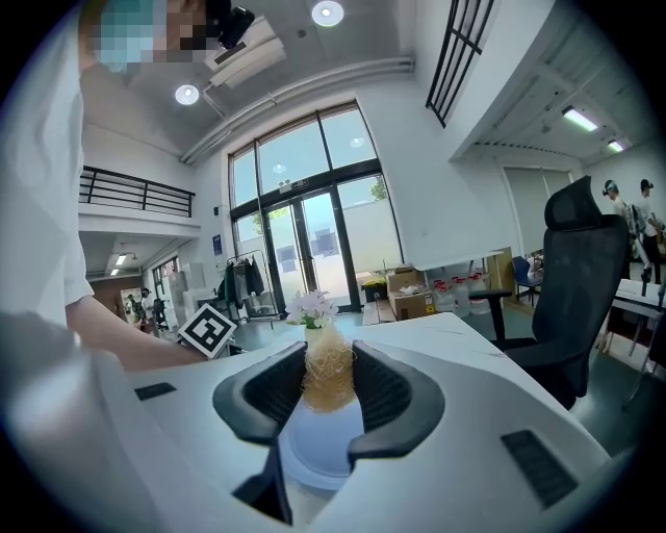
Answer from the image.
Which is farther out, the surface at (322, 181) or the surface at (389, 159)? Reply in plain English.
That's the surface at (322, 181).
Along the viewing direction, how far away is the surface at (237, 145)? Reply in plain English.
310 cm from the camera.
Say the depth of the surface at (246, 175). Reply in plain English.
Approximately 327 cm.
